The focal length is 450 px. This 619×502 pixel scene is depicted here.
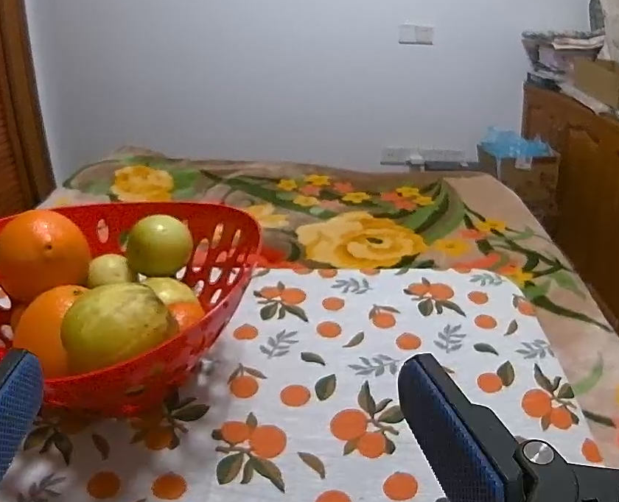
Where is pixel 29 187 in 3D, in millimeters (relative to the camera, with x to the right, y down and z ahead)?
(-911, -205, 1274)

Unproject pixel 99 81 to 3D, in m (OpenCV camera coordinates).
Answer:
(-1.057, -0.881, 2.042)

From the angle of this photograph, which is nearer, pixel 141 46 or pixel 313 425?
pixel 313 425

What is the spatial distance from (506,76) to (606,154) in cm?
83.0

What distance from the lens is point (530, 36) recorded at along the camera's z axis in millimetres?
1826

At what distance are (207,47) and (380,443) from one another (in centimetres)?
209.2

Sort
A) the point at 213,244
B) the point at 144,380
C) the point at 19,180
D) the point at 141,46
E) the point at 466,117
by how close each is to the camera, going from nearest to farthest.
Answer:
the point at 144,380
the point at 213,244
the point at 19,180
the point at 141,46
the point at 466,117

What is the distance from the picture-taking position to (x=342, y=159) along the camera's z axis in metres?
2.26

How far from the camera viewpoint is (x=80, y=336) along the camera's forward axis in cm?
20.9

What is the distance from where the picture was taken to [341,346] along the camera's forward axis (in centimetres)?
35.4

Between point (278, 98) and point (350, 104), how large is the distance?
352mm

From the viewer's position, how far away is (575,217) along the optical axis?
5.292 feet

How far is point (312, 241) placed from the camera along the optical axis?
1.09 metres

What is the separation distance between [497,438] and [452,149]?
7.577ft

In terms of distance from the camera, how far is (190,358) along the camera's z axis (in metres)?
0.24

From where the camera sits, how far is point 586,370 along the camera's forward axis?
0.66 m

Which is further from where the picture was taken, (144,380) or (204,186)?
(204,186)

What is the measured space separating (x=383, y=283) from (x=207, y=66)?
1919 mm

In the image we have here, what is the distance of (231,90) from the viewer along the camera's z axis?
6.843 ft

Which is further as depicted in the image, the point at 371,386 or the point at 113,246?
the point at 113,246

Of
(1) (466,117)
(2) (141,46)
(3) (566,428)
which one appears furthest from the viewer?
(1) (466,117)

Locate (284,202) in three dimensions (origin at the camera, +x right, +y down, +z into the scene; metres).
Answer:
(-0.072, -0.138, 1.294)

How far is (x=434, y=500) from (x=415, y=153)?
7.058ft
